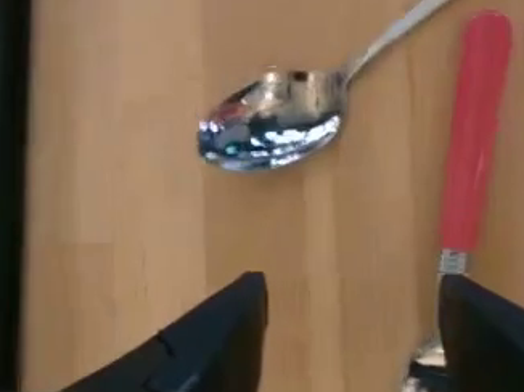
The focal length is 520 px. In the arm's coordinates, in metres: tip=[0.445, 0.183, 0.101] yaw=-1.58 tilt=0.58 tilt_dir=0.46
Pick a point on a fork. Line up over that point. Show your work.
Fork: pixel (471, 122)
Going straight down, the gripper lands at: (406, 297)
Gap right in the picture ≈ 0.027 m
Gap up in the picture ≈ 0.066 m
Picture right, in the arm's axes = (cos(yaw), sin(yaw)) = (cos(-1.58), sin(-1.58)) = (-0.009, -1.000)
Picture up, in the arm's axes = (-sin(yaw), cos(yaw)) = (1.000, -0.009)
Move = gap right × picture right + gap up × picture up = 0.027 × (-0.009, -1.000) + 0.066 × (1.000, -0.009) = (0.066, -0.028) m
Goal = tip + move = (0.445, 0.183) + (0.066, -0.028) = (0.511, 0.155) m
Distance to move = √(0.066² + (-0.028)²) = 0.072 m
Already lined up (within 0.02 m)? 0.072 ≥ 0.02, so no
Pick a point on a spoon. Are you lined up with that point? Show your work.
Spoon: pixel (269, 122)
Going straight down, the gripper lands at: (406, 297)
Gap right in the picture ≈ -0.052 m
Gap up in the picture ≈ 0.072 m
Picture right, in the arm's axes = (cos(yaw), sin(yaw)) = (cos(-1.58), sin(-1.58)) = (-0.009, -1.000)
Picture up, in the arm's axes = (-sin(yaw), cos(yaw)) = (1.000, -0.009)
Move = gap right × picture right + gap up × picture up = -0.052 × (-0.009, -1.000) + 0.072 × (1.000, -0.009) = (0.072, 0.051) m
Goal = tip + move = (0.445, 0.183) + (0.072, 0.051) = (0.517, 0.234) m
Distance to move = √(0.072² + 0.051²) = 0.088 m
Lined up (within 0.02 m)? 0.088 ≥ 0.02, so no
